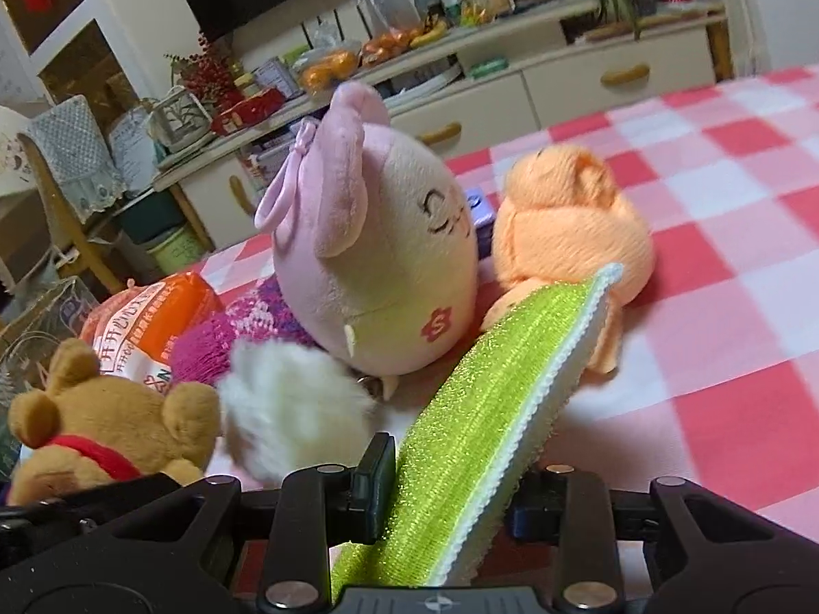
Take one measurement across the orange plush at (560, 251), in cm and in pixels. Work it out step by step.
Actual span ≈ 6.7 cm
Opposite edges: (495, 226), (646, 284)
Span in the image = √((646 - 495)² + (284 - 226)²) = 162 px
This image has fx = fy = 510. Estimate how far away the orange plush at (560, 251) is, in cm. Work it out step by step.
Depth = focal length × actual span / span in the image = 510 × 6.7 / 162 = 21.1 cm
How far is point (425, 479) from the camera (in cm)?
10.1
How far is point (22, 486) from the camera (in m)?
0.108
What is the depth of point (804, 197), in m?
0.212
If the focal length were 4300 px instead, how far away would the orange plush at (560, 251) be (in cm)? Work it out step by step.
Depth = focal length × actual span / span in the image = 4300 × 6.7 / 162 = 177.8 cm
